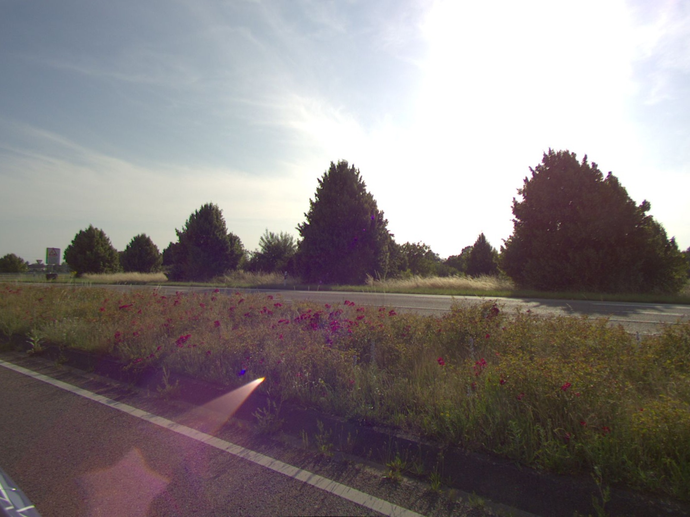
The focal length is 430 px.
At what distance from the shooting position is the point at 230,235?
141ft

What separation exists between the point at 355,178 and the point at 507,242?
43.1 ft

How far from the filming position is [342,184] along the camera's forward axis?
32860 mm

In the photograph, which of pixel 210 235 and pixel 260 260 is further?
pixel 260 260

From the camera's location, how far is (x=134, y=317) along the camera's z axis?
791cm

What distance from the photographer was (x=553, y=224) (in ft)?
77.4

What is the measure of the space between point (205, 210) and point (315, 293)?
84.0 ft

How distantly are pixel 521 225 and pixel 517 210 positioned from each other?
152 cm

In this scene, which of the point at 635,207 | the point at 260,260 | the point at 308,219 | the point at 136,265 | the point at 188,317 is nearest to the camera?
the point at 188,317

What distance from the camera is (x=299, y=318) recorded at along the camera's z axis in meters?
8.07

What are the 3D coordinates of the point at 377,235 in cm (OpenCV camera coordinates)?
(232, -162, 3104)

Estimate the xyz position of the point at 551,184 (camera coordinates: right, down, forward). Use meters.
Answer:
(11.46, -4.01, 24.29)

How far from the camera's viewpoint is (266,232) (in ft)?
198

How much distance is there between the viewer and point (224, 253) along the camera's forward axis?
137ft

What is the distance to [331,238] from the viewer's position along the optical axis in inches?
1247

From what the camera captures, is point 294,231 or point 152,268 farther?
point 152,268

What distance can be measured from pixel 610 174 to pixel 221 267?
31393 millimetres

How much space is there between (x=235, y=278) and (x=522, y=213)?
24.0 m

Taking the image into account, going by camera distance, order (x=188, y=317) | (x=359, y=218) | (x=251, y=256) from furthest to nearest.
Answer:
(x=251, y=256), (x=359, y=218), (x=188, y=317)

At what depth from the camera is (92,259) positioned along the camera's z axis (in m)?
59.7

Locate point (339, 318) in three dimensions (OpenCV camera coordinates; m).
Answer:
(-0.12, 1.13, 8.36)

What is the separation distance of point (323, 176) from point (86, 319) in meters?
26.7

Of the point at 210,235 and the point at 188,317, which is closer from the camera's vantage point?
the point at 188,317
